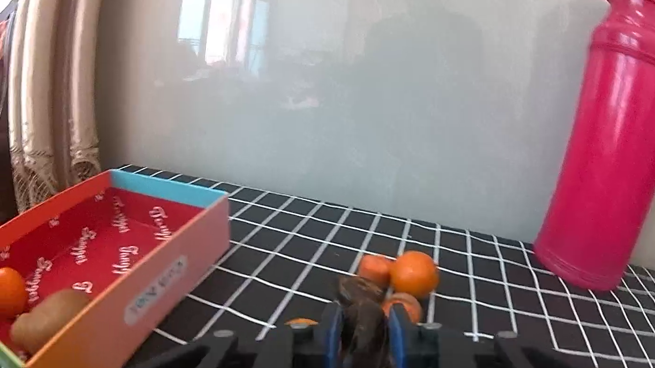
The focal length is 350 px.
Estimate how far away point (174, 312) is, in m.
0.24
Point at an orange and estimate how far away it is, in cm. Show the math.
Pixel: (414, 274)
Endpoints: (391, 266), (438, 280)
Apparent size = √((438 - 391)² + (280 - 266)²) = 49 px
True size ≈ 4.2 cm
Distance from the camera = focal length · true size / apparent size = 350 · 4.2 / 49 = 30.0 cm
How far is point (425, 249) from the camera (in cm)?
39.3
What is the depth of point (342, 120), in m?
0.46
